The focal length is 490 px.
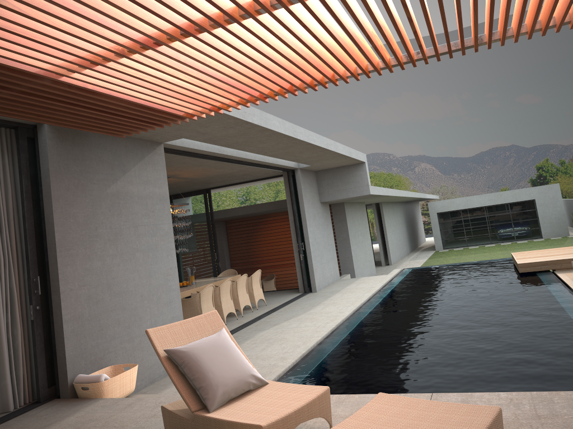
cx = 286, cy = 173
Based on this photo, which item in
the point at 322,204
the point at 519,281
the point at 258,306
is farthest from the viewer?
the point at 322,204

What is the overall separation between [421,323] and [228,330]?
176 inches

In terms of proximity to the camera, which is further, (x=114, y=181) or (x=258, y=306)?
(x=258, y=306)

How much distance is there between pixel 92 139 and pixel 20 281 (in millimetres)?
1827

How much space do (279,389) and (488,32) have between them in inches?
128

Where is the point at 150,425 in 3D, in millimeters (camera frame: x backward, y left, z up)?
(-4023, 1109, -2056)

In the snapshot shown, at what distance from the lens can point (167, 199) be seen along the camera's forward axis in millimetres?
7354

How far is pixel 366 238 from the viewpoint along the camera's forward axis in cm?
1909

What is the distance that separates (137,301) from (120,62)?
12.4ft

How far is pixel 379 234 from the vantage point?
2341cm

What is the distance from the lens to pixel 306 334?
7945 millimetres

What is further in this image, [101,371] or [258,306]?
[258,306]

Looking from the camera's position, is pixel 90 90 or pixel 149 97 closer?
pixel 90 90

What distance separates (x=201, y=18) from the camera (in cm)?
319

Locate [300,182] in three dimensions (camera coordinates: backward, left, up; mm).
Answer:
(-13094, -378, -262)

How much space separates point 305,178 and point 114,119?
8.74 meters

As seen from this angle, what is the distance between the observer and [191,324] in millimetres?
3956

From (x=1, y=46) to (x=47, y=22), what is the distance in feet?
1.48

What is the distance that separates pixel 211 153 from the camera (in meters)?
9.05

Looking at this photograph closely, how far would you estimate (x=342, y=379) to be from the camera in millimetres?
5476

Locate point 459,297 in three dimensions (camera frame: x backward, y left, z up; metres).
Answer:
(-9.32, -3.26, -2.35)

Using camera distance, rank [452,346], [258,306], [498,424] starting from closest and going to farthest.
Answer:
[498,424] → [452,346] → [258,306]

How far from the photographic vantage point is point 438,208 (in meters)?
28.2
